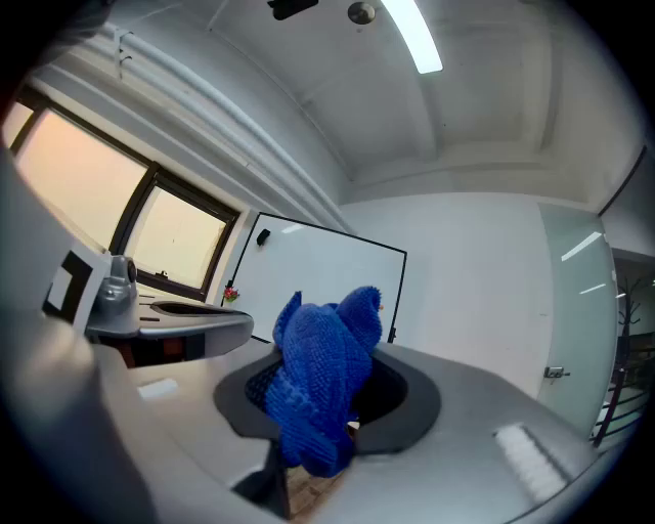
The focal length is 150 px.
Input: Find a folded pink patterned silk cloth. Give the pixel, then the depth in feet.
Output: I can't spot any folded pink patterned silk cloth.
Input: Is the cloth or pixel x=362, y=173 the nearer one?
Output: The cloth
